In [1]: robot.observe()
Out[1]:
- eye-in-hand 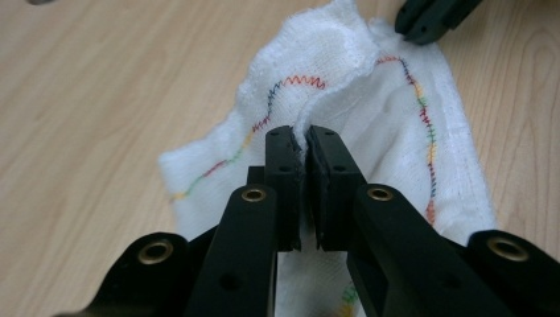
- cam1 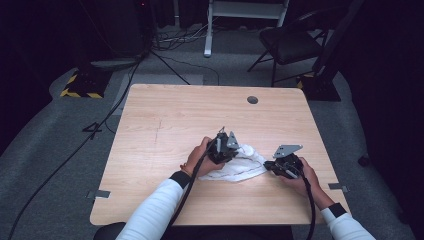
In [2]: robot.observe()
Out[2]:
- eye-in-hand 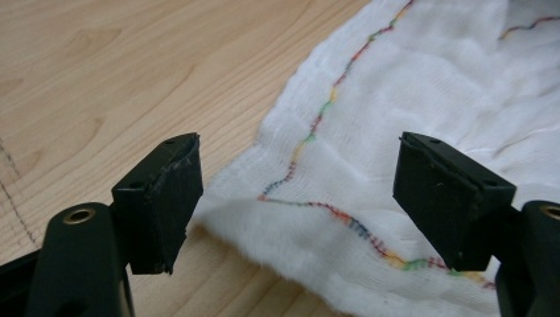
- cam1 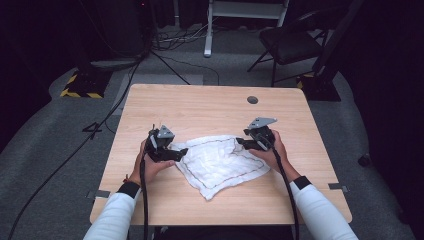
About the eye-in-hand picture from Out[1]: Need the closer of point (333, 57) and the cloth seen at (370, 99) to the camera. Point (333, 57).
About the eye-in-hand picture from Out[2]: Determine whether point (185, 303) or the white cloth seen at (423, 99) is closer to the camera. Point (185, 303).
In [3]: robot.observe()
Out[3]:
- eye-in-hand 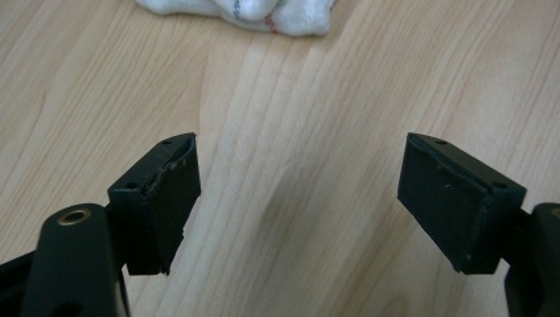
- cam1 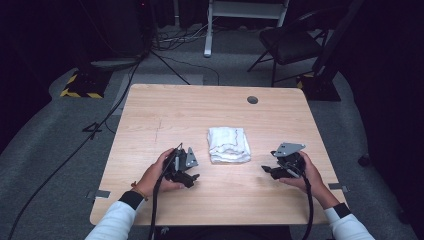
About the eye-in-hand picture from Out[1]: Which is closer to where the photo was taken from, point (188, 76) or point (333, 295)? Point (333, 295).
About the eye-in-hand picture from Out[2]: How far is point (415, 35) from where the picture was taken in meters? Approx. 0.208 m.
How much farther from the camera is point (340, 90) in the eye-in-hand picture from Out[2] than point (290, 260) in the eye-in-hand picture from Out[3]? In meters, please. 0.062 m.
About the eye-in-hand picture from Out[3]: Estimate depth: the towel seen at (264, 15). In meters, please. Approx. 0.145 m.
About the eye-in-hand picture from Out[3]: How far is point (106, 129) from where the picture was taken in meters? Approx. 0.159 m.
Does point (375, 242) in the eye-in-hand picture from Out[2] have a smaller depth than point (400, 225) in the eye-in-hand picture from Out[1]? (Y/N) N.
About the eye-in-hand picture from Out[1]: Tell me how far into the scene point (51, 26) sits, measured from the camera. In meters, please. Approx. 0.243 m.
